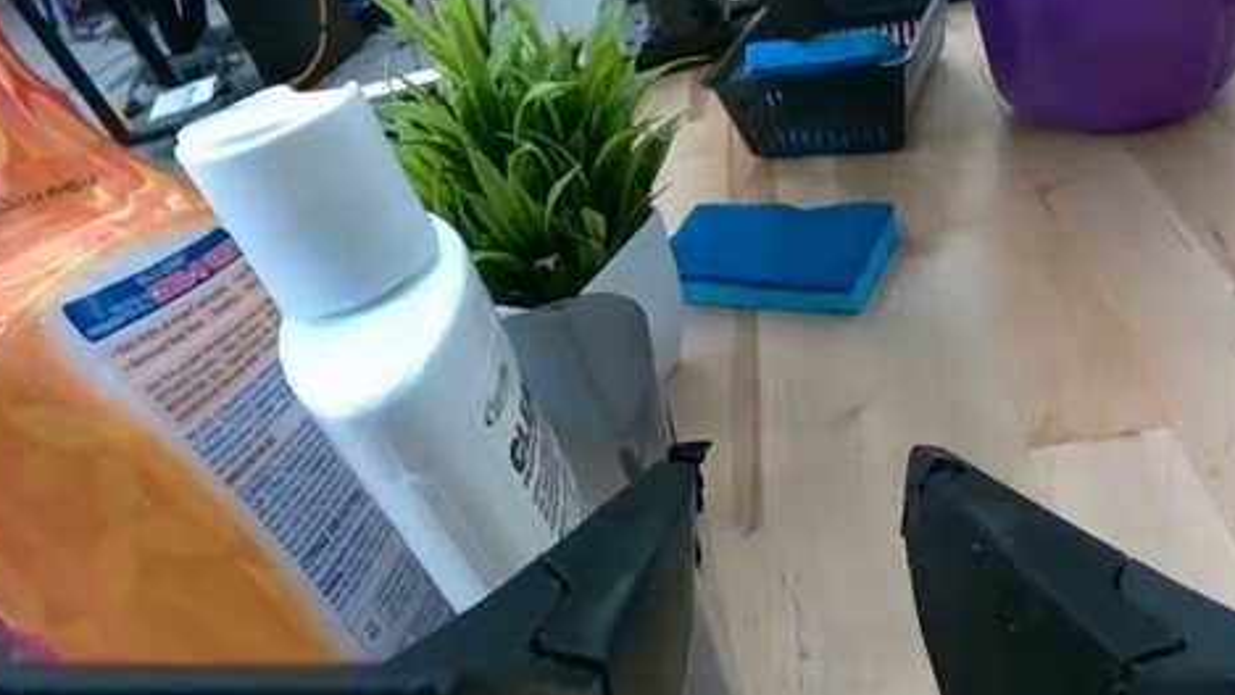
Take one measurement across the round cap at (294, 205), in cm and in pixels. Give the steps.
Actual size ≈ 2.4 cm
Edge pixels: (236, 236), (393, 155)
Size in pixels = sqrt((393 - 236)^2 + (236 - 155)^2) = 177 px
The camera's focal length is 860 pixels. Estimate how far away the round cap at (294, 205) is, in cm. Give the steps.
Depth = focal length * actual size / size in pixels = 860 * 2.4 / 177 = 11.7 cm
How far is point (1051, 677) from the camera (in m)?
0.069
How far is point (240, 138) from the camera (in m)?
0.115
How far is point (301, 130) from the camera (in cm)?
11.5
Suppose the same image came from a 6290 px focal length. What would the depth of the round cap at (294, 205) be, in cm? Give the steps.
Depth = focal length * actual size / size in pixels = 6290 * 2.4 / 177 = 85.3 cm
